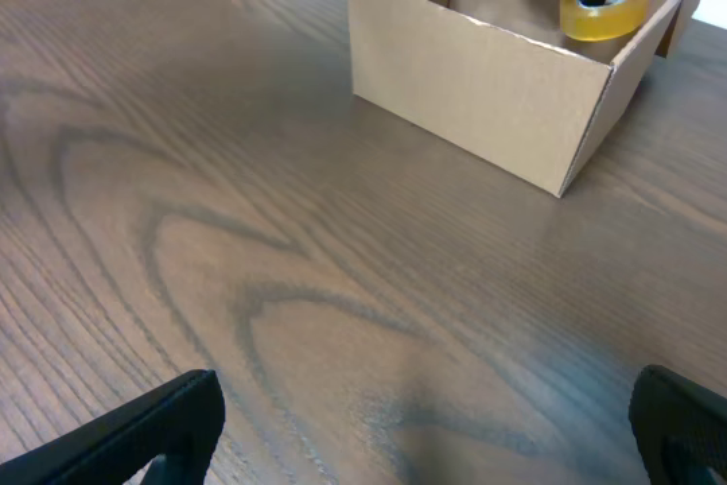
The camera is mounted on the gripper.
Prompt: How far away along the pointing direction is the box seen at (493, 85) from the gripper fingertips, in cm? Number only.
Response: 22.3

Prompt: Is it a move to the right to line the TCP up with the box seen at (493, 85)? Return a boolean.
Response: true

